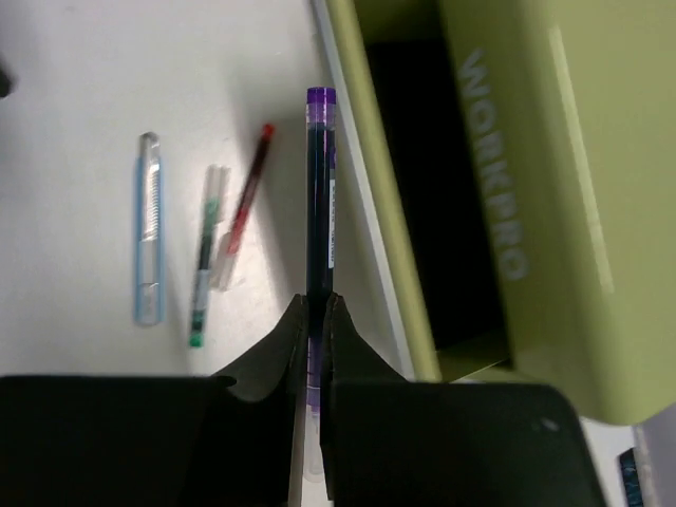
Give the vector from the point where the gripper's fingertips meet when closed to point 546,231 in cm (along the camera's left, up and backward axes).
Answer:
(-11.3, 3.1, -6.0)

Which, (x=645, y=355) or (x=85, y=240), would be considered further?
(x=85, y=240)

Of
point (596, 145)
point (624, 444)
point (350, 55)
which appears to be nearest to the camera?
point (596, 145)

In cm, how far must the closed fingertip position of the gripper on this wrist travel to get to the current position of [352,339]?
4.8

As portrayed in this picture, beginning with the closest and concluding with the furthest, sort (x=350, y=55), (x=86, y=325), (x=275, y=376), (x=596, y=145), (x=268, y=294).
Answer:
(x=275, y=376)
(x=596, y=145)
(x=350, y=55)
(x=86, y=325)
(x=268, y=294)

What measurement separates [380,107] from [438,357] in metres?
0.182

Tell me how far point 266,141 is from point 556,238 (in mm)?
234

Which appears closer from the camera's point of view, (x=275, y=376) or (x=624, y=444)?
(x=275, y=376)

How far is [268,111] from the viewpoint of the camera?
0.348 m

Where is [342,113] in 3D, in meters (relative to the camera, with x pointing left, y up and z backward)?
(-0.002, 0.081, -0.228)

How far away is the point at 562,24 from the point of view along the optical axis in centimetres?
19.2

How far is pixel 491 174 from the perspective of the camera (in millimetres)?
235

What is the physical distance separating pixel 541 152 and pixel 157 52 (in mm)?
287

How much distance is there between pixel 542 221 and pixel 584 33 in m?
0.092

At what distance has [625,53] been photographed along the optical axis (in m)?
0.207

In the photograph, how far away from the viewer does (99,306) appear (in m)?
0.294

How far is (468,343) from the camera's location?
0.302 metres

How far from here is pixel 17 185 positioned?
0.279 metres

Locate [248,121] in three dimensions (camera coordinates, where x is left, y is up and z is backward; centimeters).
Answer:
(7.4, 11.4, -34.2)

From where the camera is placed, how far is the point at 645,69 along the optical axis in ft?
0.697

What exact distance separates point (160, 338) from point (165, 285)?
0.130 feet

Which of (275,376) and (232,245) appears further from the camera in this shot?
(232,245)

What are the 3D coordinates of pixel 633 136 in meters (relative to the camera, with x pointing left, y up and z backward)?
(-0.150, 0.062, -0.207)

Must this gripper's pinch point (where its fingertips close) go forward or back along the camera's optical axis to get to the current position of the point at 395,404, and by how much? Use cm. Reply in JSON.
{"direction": "back", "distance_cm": 11.7}

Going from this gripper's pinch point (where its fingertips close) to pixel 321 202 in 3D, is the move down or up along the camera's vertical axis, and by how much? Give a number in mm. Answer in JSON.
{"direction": "up", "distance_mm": 36}

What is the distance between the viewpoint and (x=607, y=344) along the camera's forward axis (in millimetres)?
197

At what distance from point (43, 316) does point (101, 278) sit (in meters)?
0.044
